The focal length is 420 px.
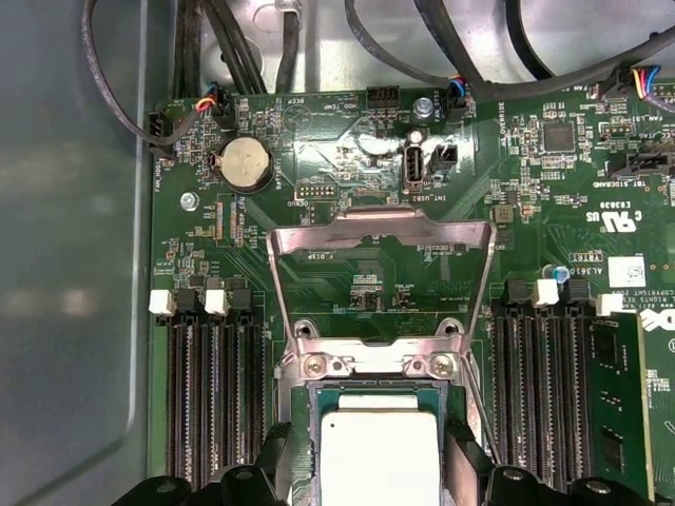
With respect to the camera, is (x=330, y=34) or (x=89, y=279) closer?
(x=89, y=279)

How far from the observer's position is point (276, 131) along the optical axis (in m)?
0.169

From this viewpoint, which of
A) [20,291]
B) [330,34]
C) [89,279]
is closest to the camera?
[20,291]

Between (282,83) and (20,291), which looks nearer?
(20,291)

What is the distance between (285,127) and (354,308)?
78 millimetres

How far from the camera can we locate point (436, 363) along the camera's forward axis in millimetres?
151

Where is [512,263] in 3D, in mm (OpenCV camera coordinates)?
(67, 1, 159)

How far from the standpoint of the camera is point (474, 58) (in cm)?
18.0

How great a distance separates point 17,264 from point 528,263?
0.164 m

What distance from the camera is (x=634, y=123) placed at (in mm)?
160

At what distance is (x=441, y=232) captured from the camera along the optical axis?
6.17 inches

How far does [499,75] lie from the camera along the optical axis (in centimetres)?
17.8

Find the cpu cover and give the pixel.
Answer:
(380, 225)

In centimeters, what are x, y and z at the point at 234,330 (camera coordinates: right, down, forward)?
(-3.8, 2.7, 15.8)

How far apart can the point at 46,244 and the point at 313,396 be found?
0.100m

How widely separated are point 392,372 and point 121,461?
4.07 inches

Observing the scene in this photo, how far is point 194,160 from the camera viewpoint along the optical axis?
17.0cm

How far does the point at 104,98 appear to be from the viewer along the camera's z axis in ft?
0.475
